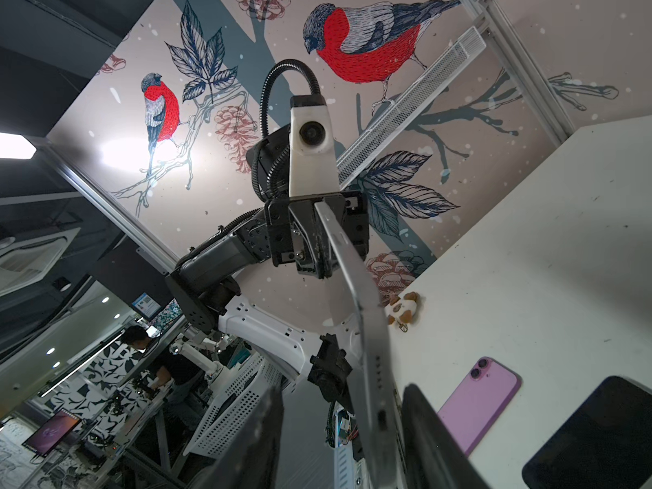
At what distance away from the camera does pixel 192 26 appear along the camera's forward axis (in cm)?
69.6

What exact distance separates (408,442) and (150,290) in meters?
1.014

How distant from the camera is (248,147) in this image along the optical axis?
0.756 metres

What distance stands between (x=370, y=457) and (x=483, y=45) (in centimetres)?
77.0

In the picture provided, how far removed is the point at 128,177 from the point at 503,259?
0.950 meters

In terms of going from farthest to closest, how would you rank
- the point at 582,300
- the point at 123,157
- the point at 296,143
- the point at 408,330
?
the point at 123,157 → the point at 408,330 → the point at 582,300 → the point at 296,143

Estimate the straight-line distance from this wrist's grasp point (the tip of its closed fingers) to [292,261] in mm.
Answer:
196

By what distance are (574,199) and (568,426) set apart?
16.09 inches

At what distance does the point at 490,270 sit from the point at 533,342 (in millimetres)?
193

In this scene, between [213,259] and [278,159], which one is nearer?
[278,159]

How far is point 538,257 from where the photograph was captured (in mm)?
474

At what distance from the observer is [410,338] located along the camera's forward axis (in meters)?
0.590

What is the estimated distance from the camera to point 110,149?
0.763 metres

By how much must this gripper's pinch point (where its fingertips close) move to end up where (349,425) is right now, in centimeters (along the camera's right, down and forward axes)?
(4.3, 28.2, 44.5)

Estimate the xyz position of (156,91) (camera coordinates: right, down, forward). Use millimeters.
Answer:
(-435, -371, 731)

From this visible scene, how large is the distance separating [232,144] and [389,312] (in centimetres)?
58.7

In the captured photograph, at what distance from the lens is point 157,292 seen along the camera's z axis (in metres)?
0.919

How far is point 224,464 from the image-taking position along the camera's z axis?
6.4 cm

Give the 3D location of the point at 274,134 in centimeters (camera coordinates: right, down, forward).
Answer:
(-5.5, -11.4, 30.7)

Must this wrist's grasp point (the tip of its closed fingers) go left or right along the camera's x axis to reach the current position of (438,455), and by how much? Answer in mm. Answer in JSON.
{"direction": "right", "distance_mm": 22}

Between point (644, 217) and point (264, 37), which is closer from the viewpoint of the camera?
point (644, 217)

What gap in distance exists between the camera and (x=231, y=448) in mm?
68

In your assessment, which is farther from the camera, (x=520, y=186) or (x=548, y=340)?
(x=520, y=186)

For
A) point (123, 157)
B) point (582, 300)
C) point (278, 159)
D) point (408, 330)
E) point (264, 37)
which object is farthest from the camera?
point (123, 157)

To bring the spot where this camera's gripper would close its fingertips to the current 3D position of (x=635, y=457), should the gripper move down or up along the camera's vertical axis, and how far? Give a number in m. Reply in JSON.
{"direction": "down", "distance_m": 0.130}

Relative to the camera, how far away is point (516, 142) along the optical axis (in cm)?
72.8

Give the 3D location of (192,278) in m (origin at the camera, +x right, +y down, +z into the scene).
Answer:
(-0.225, 0.053, 0.482)
